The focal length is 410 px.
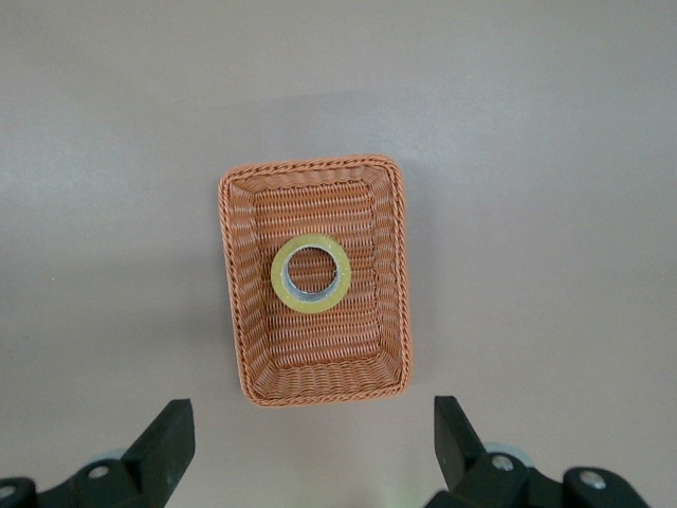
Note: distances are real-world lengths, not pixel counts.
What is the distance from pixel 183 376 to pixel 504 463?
0.625m

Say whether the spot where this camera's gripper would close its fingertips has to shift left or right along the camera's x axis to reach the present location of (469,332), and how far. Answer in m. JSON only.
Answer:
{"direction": "right", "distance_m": 0.209}

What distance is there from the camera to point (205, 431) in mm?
653

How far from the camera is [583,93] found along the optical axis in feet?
1.898

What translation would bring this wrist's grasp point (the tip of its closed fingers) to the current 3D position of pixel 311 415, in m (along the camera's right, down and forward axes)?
(-0.036, 0.195, 0.487)

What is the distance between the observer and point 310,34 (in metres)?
0.566

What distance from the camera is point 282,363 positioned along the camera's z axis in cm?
64.0

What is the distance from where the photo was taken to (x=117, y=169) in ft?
1.946

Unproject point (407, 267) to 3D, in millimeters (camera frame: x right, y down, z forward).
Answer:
(101, 17, 618)

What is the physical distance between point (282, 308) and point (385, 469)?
0.316 metres

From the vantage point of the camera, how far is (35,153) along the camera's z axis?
0.589 metres

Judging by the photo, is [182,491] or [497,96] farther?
[182,491]

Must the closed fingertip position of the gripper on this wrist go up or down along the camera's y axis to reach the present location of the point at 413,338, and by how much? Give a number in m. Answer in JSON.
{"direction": "down", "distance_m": 0.067}

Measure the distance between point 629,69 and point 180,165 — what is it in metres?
0.656

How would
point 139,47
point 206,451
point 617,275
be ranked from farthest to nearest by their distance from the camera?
point 206,451 → point 617,275 → point 139,47

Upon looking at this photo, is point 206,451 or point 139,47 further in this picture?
point 206,451

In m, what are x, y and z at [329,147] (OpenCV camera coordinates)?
(-0.017, -0.156, 0.590)

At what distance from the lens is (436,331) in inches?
24.84

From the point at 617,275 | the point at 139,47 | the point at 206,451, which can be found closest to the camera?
the point at 139,47

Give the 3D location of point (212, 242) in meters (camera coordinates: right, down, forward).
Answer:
(-0.192, -0.019, 0.610)

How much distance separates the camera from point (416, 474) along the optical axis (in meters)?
0.666

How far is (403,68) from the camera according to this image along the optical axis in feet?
1.879

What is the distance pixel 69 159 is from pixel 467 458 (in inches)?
26.50

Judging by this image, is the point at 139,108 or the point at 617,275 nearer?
the point at 139,108

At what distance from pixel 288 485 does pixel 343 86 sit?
629 mm

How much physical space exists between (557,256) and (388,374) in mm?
310

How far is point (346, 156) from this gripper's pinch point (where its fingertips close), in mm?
416
